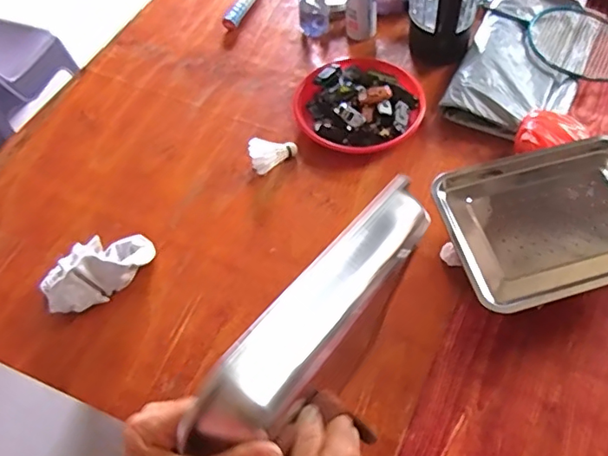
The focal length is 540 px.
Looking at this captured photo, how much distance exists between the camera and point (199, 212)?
1012 millimetres

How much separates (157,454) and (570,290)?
2.035 feet

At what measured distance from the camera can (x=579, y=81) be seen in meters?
1.08

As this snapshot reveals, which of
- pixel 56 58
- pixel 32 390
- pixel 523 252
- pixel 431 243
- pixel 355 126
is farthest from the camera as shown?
pixel 56 58

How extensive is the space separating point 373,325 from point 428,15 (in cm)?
75.7

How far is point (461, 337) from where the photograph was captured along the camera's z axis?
31.68 inches

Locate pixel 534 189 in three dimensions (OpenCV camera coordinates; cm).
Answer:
(37.8, -6.3, 84.5)

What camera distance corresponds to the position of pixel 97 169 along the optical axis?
3.542 feet

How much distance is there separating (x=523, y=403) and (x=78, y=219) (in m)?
0.82

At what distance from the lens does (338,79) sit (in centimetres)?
110.3

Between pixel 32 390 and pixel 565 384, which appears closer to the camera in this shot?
pixel 565 384

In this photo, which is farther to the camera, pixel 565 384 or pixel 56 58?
pixel 56 58

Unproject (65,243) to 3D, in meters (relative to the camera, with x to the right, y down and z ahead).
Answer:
(-0.401, 0.030, 0.982)

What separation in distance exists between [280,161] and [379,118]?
0.680 ft

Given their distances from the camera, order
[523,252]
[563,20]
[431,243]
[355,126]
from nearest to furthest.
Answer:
[523,252] < [431,243] < [355,126] < [563,20]

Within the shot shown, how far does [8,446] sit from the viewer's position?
132.1 centimetres

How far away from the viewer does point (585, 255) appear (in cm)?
75.9

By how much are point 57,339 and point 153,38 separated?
712 mm

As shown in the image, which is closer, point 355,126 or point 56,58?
point 355,126

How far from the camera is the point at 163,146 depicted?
43.33 inches

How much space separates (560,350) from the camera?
2.542 feet

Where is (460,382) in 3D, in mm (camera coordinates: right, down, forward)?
(236, 233, 765)

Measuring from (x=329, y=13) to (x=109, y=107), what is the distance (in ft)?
1.69
